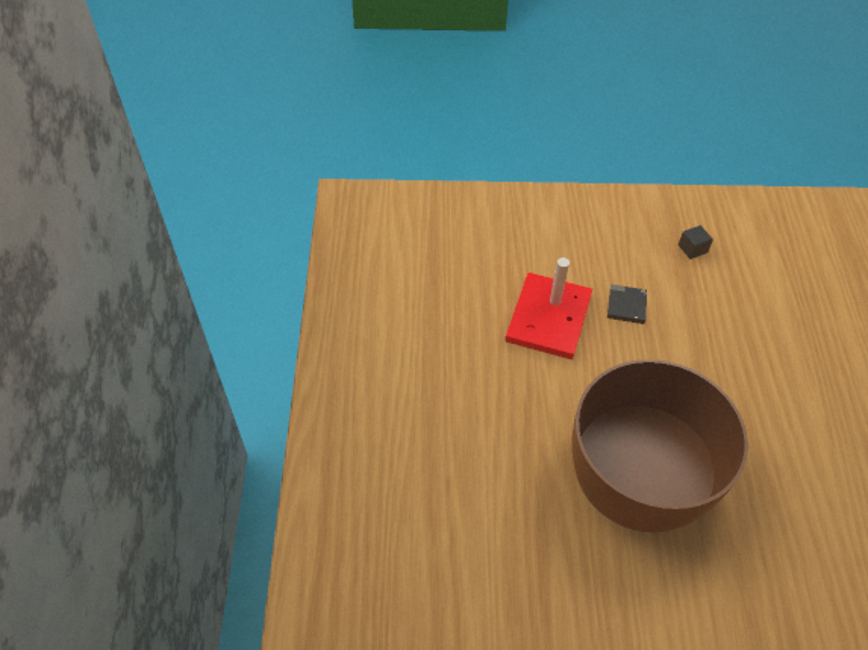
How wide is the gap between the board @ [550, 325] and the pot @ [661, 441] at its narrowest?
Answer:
7 cm
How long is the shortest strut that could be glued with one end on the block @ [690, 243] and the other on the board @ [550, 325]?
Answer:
14 cm
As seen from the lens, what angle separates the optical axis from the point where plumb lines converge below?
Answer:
37 degrees
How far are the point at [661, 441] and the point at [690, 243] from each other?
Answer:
27 cm
